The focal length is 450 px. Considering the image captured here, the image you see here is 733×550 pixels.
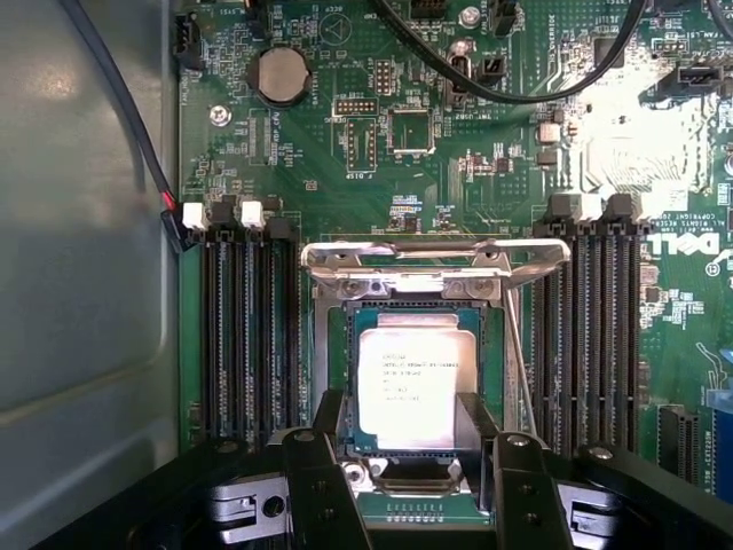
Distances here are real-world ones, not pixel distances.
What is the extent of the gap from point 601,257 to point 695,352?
0.052 metres

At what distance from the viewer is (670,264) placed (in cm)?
16.9

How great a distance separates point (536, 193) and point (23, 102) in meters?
0.159

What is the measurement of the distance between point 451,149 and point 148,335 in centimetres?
13.0

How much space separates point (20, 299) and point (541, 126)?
0.171m

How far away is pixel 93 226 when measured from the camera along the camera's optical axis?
0.128 metres

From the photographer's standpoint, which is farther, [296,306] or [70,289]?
[296,306]

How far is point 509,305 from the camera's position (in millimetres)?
166

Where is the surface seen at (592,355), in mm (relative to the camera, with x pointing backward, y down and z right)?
(-167, 28, 85)

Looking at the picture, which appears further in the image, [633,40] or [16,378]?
[633,40]

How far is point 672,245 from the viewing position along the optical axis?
0.169m

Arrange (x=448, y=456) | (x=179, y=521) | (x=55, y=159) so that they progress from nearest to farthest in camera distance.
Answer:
1. (x=179, y=521)
2. (x=55, y=159)
3. (x=448, y=456)

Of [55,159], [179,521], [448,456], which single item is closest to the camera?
[179,521]

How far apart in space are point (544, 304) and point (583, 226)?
3.2cm

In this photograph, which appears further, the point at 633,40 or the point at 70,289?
the point at 633,40

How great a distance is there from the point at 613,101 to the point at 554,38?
0.033 metres

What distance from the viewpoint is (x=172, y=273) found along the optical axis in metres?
0.172

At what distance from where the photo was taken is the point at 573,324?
6.60 inches

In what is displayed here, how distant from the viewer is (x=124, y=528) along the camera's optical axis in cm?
7.4

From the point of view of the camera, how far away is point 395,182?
6.80 inches

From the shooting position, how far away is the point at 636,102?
0.169 m

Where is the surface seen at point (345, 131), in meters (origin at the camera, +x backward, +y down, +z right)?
(-0.173, -0.057, -0.008)

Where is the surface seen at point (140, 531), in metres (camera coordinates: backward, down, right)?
(-0.075, 0.042, -0.038)
